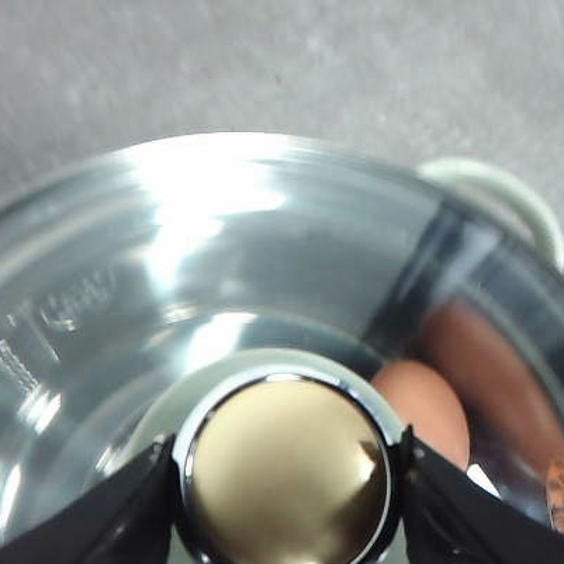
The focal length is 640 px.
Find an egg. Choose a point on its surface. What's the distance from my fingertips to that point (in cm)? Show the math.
Where the fingertips would meet: pixel (285, 455), depth: about 13.3 cm
Egg: pixel (426, 404), depth: about 25.1 cm
Forward = object depth - fingertip depth = 25.1 - 13.3 = 11.8 cm
Right of the fingertips: about 5.6 cm
Down from the fingertips: about 0.4 cm
Distance = sqrt(forward^2 + right^2 + down^2) = sqrt(11.8^2 + 5.6^2 + 0.4^2) = 13.1 cm
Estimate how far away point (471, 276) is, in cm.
23.2
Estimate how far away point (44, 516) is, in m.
0.247
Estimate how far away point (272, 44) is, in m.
0.411
